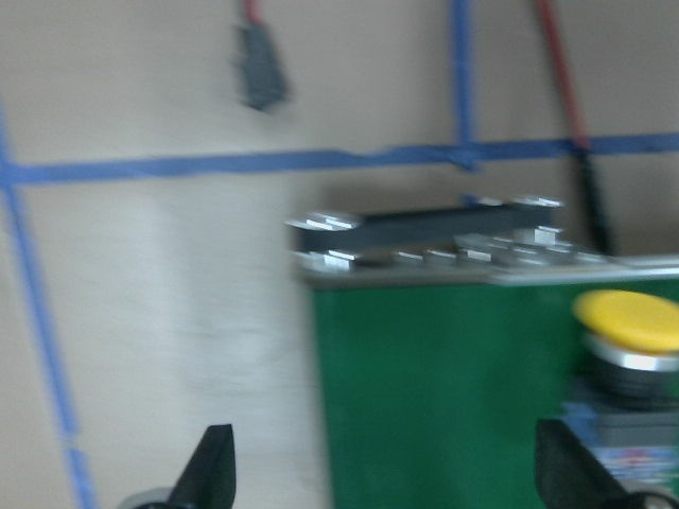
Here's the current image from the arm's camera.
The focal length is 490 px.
If we only count the gripper's forward direction, how far is the yellow button from the fingertips (millimeters)? Tell me briefly.
It's 46 millimetres.
which direction should the robot hand go, and how much, to face the yellow button straight on
(in millimeters) Tell me briefly.
You'd go 110 millimetres to the right and 25 millimetres up.
